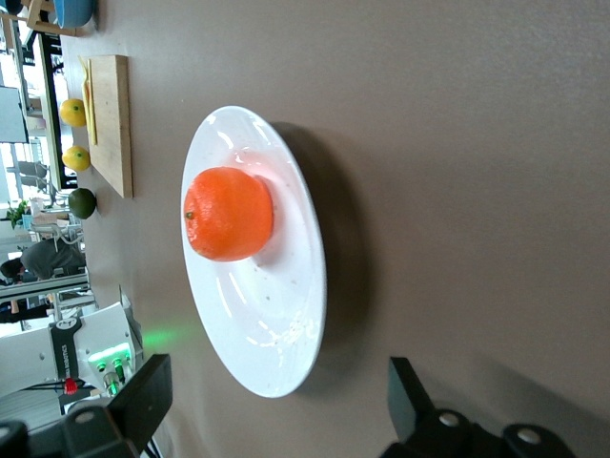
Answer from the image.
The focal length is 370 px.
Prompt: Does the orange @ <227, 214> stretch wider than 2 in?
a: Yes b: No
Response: a

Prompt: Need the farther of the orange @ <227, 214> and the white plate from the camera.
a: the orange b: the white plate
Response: b

